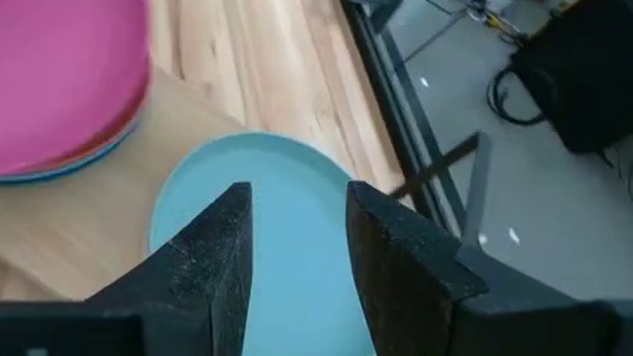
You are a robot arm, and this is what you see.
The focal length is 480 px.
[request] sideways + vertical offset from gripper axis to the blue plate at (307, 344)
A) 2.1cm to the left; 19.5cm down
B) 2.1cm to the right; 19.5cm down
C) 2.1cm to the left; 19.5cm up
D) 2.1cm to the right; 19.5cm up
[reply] B)
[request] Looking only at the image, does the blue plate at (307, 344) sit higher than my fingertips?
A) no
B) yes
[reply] A)
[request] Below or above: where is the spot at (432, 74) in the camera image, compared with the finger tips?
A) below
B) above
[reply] B)
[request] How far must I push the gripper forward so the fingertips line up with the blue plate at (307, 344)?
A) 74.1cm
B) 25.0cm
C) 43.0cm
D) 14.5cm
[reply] D)
